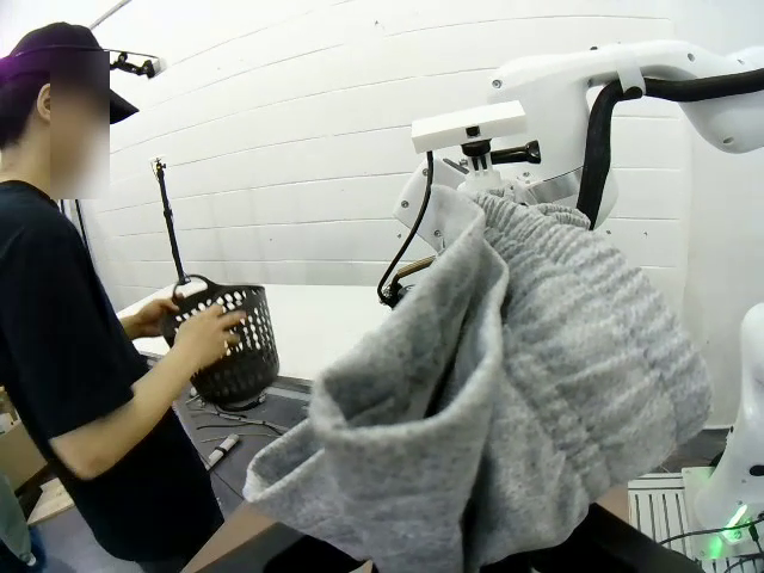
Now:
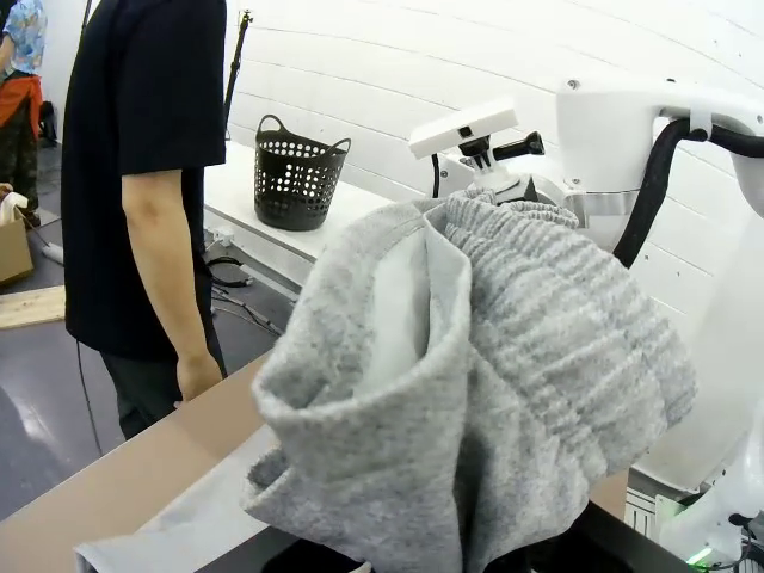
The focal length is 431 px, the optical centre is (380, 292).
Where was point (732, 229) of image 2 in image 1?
[679, 168]
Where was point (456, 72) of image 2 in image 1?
[366, 139]
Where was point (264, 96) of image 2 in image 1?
[209, 226]
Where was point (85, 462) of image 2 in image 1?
out of view
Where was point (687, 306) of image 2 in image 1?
[667, 259]
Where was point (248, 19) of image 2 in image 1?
[162, 166]
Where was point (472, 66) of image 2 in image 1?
[378, 127]
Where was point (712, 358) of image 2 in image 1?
[713, 295]
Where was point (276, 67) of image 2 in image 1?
[209, 196]
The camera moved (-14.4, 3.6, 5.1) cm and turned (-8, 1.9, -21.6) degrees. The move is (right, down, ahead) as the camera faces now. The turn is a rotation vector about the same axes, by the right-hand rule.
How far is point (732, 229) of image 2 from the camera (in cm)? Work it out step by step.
Same point in image 1: (679, 168)
Lens distortion: too large to triangulate
Depth ≈ 130.6 cm
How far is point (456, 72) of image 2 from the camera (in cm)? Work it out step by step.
Same point in image 1: (366, 139)
Lens distortion: too large to triangulate
Depth ≈ 166.1 cm
